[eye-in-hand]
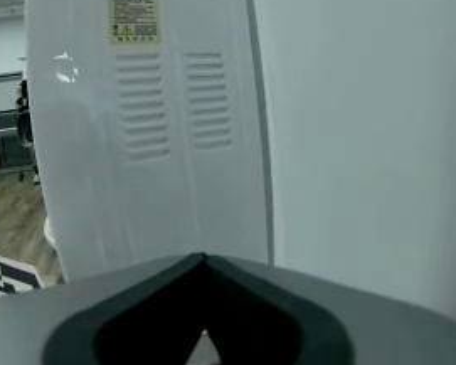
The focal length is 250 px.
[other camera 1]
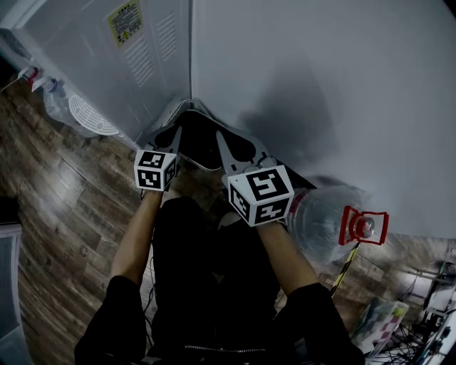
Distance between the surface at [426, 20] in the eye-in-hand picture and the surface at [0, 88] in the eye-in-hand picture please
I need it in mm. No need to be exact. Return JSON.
{"result_mm": 5306}
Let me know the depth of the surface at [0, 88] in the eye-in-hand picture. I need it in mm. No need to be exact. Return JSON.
{"result_mm": 3255}
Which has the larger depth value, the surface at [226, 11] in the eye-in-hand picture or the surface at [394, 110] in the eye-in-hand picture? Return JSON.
{"result": "surface at [226, 11] in the eye-in-hand picture"}
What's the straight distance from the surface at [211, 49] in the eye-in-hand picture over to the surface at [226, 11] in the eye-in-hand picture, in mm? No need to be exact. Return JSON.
{"result_mm": 57}
